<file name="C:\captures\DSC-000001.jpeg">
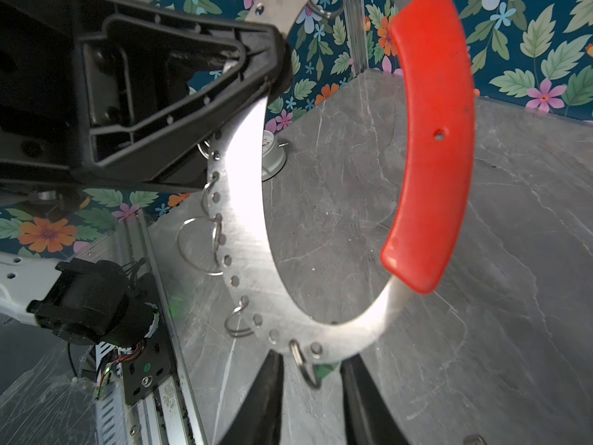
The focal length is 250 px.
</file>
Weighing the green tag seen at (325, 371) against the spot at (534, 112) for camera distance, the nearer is the green tag seen at (325, 371).
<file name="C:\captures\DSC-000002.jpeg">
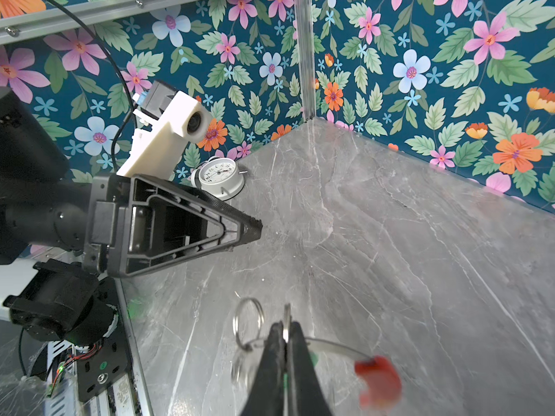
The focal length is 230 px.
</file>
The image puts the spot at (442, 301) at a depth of 365 millimetres.
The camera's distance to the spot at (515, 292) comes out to 355 millimetres.
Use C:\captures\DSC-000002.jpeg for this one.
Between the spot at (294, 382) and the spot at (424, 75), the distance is 652 millimetres.
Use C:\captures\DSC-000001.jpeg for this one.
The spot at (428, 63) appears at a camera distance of 68 millimetres.
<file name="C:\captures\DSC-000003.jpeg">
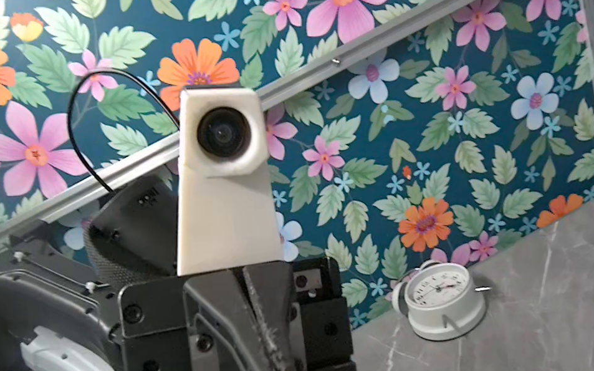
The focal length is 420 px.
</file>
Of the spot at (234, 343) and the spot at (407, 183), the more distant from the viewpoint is the spot at (407, 183).
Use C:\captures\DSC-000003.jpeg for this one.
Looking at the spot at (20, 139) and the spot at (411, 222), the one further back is the spot at (411, 222).
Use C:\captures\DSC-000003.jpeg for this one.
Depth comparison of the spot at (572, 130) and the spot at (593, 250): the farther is the spot at (572, 130).
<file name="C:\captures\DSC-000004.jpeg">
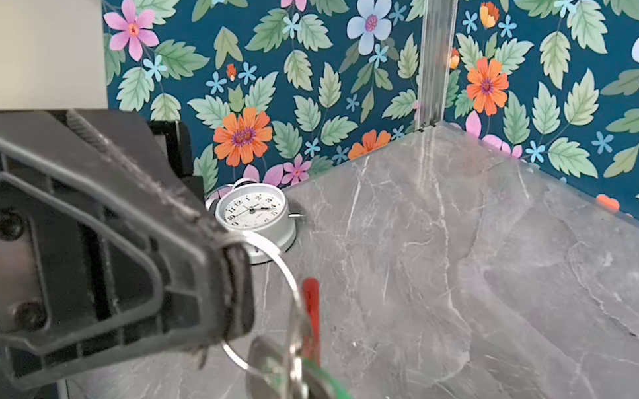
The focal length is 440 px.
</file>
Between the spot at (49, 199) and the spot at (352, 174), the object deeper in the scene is the spot at (352, 174).
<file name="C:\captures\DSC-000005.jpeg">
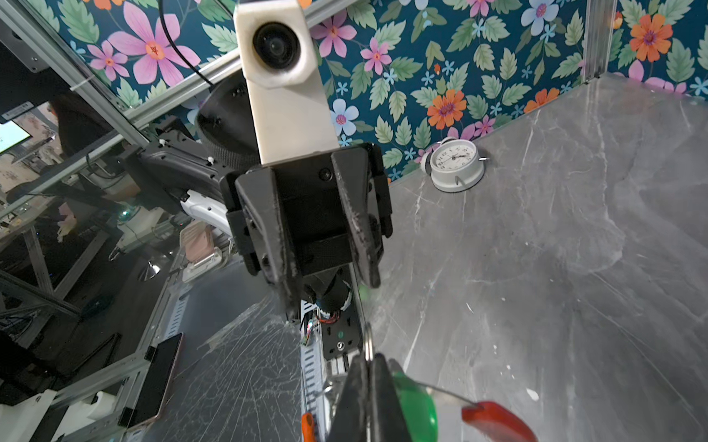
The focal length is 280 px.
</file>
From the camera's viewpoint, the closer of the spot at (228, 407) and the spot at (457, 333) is the spot at (457, 333).
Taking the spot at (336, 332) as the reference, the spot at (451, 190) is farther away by 97 millimetres.
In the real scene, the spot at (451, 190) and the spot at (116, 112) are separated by 695 millimetres, point to point.
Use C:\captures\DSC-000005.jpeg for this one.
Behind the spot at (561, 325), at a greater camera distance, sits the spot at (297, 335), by 173 millimetres.
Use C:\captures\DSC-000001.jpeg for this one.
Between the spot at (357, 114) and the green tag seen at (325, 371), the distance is 607 millimetres.
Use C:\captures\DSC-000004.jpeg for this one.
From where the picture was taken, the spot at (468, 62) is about 826 millimetres away.
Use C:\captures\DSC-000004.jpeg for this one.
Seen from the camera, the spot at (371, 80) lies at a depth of 839 millimetres.
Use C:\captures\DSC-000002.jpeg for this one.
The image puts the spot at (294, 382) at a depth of 65 millimetres.
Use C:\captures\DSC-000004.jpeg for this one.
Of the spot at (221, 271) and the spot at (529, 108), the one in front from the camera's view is the spot at (221, 271).
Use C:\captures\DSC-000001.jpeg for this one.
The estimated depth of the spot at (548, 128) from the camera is 398 millimetres.
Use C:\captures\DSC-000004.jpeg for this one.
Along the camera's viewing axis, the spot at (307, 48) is 742 millimetres out.
